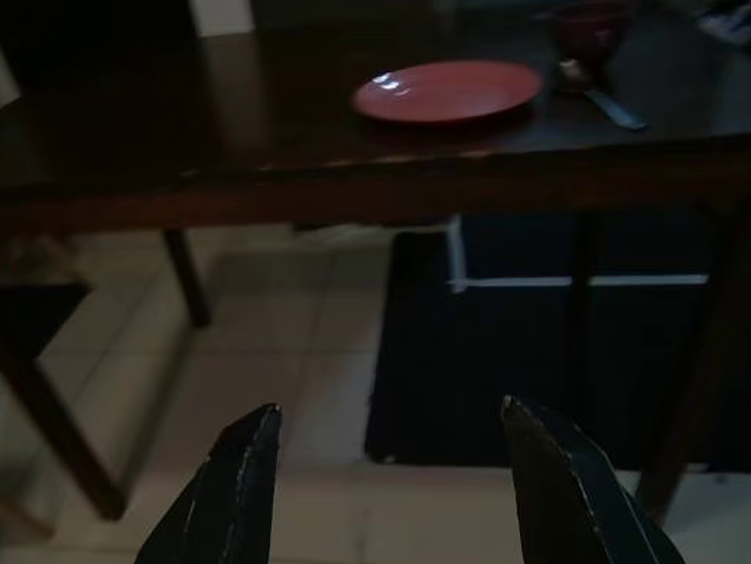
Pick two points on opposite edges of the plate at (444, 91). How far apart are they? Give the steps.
Actual size ≈ 19.5 cm
Opposite edges: (352, 101), (541, 82)
Size in the image = √((541 − 352)² + (101 − 82)²) = 190 px
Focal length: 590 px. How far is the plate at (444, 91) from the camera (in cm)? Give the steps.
Depth = focal length × actual size ÷ size in the image = 590 × 19.5 ÷ 190 = 60.6 cm
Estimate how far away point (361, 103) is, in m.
0.63
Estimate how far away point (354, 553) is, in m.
0.92
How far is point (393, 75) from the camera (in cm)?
70.1
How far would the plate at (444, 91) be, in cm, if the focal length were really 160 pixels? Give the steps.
Depth = focal length × actual size ÷ size in the image = 160 × 19.5 ÷ 190 = 16.4 cm
